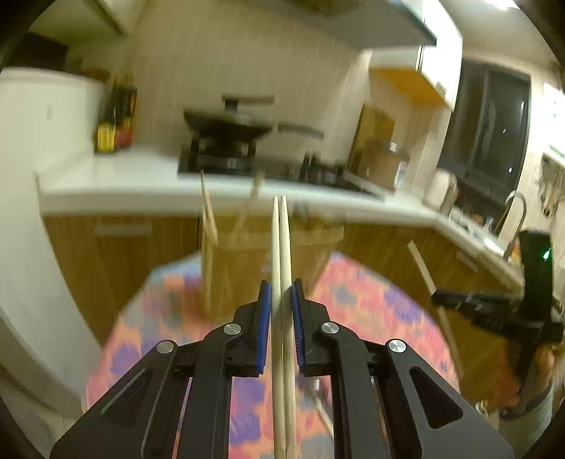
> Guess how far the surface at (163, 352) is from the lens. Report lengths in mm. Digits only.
62
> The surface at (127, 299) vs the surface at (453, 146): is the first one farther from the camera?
no
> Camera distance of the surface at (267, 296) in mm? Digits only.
107
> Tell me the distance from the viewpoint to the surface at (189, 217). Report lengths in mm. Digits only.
422
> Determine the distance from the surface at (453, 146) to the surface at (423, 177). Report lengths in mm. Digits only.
474
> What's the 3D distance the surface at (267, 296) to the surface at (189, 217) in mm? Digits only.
372
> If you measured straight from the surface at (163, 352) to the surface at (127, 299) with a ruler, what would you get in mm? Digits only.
561
